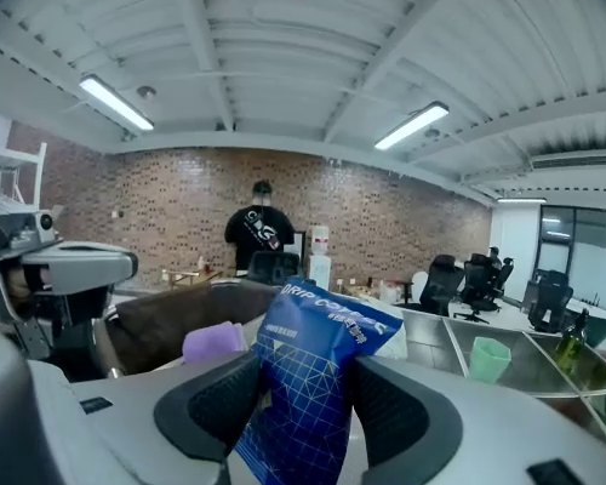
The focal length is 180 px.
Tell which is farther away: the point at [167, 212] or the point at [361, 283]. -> The point at [361, 283]
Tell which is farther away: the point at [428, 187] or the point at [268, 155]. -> The point at [428, 187]
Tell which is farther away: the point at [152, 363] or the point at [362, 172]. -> The point at [362, 172]
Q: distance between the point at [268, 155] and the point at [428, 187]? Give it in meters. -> 3.71 meters
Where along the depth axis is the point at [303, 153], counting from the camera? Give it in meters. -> 3.36 meters
